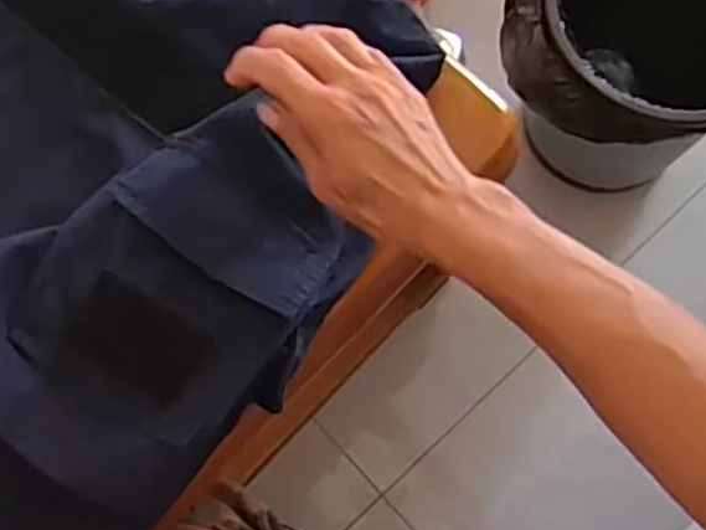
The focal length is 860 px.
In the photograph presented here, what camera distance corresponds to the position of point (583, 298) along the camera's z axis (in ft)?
1.176

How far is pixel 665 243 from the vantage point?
1.240 m

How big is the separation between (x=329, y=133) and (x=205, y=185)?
10.2cm

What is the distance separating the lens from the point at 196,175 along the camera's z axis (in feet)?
1.537

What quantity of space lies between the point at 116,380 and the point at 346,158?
0.176 m

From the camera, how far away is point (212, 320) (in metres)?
0.462

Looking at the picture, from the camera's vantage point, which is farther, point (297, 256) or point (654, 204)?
point (654, 204)

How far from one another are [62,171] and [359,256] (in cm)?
18.6

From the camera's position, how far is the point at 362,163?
394 millimetres

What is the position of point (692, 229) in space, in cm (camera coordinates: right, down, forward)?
(47.6, -5.1, 120.2)

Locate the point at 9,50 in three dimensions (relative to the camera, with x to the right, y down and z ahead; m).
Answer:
(-0.215, -0.134, 0.534)

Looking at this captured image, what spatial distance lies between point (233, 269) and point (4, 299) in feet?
0.390

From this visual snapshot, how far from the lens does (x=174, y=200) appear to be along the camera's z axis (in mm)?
462

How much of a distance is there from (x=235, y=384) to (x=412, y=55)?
22.1 cm

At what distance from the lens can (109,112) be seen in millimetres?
524

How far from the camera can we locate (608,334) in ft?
1.150

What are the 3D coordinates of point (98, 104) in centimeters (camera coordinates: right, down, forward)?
(-15.6, -9.8, 52.4)

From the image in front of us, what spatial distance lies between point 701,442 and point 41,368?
0.320 metres

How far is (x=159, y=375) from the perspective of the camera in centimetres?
46.0

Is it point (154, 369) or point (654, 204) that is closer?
point (154, 369)
